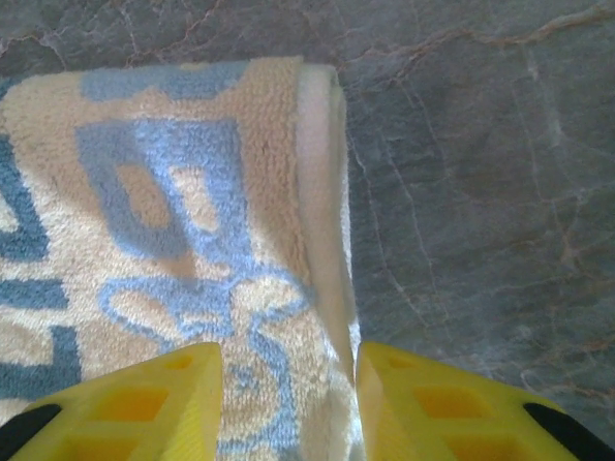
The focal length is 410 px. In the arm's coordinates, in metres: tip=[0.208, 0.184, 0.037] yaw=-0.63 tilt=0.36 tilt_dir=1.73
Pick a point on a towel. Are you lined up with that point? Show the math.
Towel: pixel (147, 212)
Spot straight below the gripper: (298, 344)
Gap right in the image ≈ -0.039 m
Gap up in the image ≈ 0.033 m
Image right, in the arm's axes = (cos(yaw), sin(yaw)) = (cos(-0.63), sin(-0.63)) = (0.808, -0.589)
Image up, in the arm's axes = (-sin(yaw), cos(yaw)) = (0.589, 0.808)
Move = gap right × image right + gap up × image up = -0.039 × (0.808, -0.589) + 0.033 × (0.589, 0.808) = (-0.012, 0.050) m
New position = tip + move = (0.208, 0.184) + (-0.012, 0.050) = (0.196, 0.234) m
Distance to move = √((-0.012)² + 0.050²) = 0.051 m
Lined up (within 0.02 m)? 0.051 ≥ 0.02, so no
